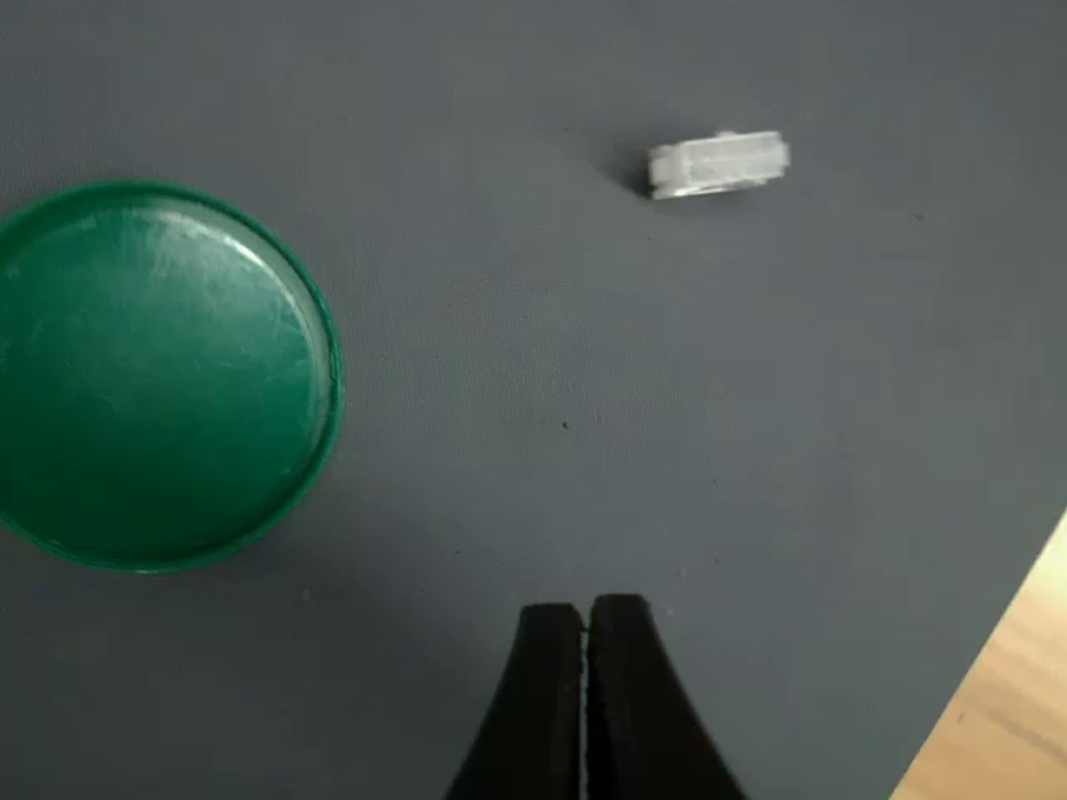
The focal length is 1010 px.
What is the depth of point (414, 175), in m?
0.23
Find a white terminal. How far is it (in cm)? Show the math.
Pixel: (717, 164)
Endpoints: (649, 174), (788, 151)
Span in the image = √((788 - 649)² + (174 - 151)²) = 141 px
Real span ≈ 3.1 cm
Depth = focal length × real span / span in the image = 1010 × 3.1 / 141 = 22.2 cm
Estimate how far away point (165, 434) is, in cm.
22.7
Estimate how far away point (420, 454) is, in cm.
24.1
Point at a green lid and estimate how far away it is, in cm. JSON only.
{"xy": [155, 375], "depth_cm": 22.5}
